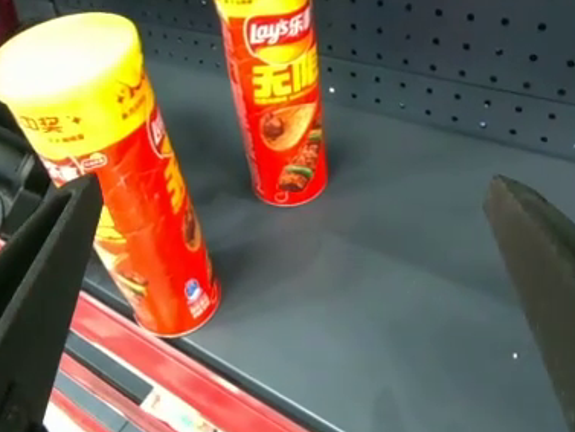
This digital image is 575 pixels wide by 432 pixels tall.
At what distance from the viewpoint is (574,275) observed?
0.092m

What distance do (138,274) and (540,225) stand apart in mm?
236

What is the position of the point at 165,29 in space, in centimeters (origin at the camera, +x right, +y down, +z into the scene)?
(-14.8, -22.5, 59.7)

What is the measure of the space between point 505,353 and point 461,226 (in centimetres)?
10.6

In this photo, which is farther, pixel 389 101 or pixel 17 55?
pixel 389 101

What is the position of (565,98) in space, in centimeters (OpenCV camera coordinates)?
(21.4, -9.1, 40.5)

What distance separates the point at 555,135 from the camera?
431 mm

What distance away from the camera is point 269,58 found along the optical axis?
1.050ft

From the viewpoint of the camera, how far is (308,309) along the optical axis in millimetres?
362

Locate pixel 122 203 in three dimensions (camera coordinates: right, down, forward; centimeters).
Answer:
(-8.2, -0.6, 24.7)

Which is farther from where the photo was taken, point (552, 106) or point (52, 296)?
point (552, 106)

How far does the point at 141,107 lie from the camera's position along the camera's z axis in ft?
0.725

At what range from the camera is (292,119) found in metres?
0.360

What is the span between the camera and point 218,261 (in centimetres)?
39.9

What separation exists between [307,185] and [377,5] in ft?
0.545

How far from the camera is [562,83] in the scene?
0.397m

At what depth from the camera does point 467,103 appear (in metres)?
0.450

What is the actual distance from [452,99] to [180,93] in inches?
11.68

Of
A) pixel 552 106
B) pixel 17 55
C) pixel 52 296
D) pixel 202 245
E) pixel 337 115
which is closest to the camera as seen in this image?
pixel 52 296

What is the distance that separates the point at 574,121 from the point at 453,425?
262 millimetres

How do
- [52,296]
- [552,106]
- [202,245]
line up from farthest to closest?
[552,106], [202,245], [52,296]

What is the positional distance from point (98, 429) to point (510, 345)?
108.8 centimetres

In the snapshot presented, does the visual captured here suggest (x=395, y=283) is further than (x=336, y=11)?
No
